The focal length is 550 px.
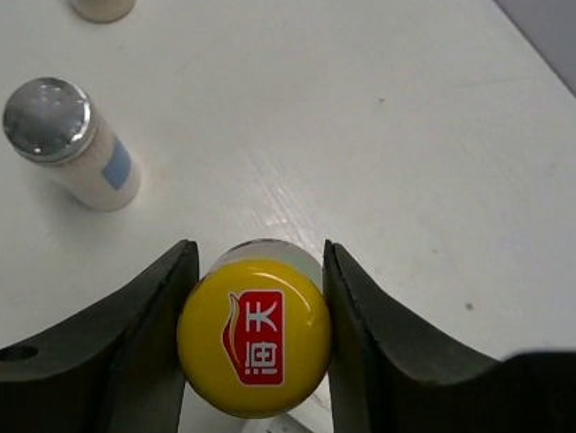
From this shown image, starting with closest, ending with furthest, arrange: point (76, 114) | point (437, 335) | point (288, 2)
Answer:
point (437, 335)
point (76, 114)
point (288, 2)

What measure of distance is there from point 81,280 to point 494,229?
37.1 centimetres

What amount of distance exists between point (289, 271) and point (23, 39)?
52.0 centimetres

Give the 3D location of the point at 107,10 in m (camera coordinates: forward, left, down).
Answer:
(0.517, 0.174, -0.198)

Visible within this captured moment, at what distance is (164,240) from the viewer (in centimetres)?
48.8

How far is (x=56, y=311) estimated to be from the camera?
0.47 m

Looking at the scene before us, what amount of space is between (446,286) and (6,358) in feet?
1.50

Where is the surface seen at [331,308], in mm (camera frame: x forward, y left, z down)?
(118, -9, 20)

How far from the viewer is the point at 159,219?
0.49 m

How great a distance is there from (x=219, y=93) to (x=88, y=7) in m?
0.15

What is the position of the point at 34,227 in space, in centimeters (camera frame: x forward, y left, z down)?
(48.5, 22.5, 1.0)

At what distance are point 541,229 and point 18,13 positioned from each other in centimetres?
54.7

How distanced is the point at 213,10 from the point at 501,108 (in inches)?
11.87

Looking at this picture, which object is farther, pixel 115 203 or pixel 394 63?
pixel 394 63

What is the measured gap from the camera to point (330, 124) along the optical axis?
521mm

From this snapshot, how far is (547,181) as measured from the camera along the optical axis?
517 millimetres

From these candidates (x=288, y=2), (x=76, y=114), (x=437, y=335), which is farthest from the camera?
(x=288, y=2)

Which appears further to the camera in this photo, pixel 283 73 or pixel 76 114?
pixel 283 73

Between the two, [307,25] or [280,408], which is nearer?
[280,408]

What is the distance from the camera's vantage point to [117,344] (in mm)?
80

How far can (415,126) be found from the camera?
1.721ft

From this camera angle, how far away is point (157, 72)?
52.5 centimetres

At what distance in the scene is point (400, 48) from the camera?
54.3 cm
